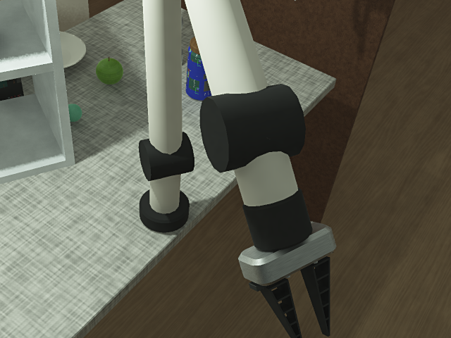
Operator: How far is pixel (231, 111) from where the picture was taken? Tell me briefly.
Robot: Depth: 0.51 meters.
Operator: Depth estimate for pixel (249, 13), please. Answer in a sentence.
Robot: Its depth is about 1.86 meters.
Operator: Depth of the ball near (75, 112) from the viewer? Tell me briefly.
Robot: About 1.24 meters.
